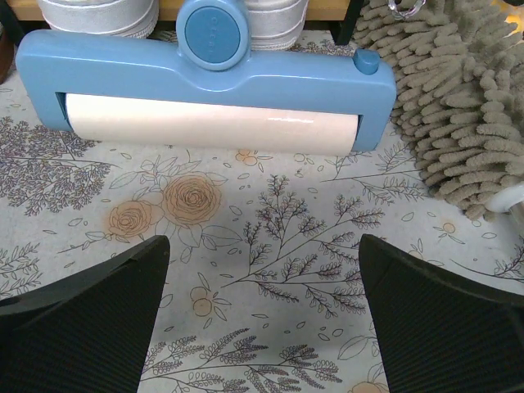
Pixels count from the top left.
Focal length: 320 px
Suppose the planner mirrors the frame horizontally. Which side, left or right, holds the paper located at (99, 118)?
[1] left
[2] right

[2]

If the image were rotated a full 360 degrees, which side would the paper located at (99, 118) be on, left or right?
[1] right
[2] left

[2]

